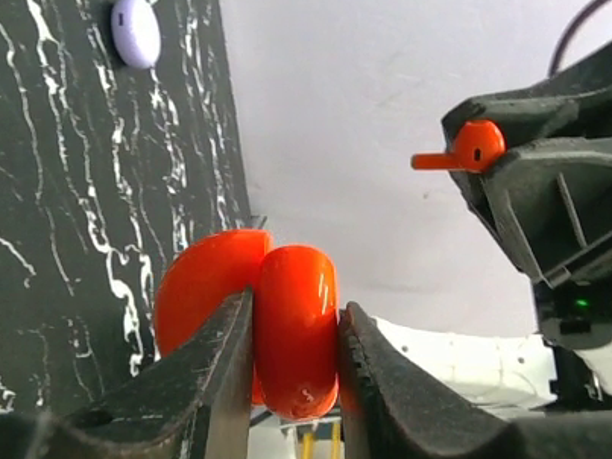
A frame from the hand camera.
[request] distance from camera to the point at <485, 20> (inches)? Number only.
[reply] 27.4
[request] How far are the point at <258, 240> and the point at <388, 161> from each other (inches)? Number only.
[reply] 25.4
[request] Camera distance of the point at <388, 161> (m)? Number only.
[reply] 0.782
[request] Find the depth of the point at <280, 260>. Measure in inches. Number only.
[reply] 5.6
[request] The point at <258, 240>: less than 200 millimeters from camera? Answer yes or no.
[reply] Yes.
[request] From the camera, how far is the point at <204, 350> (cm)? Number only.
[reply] 10.4
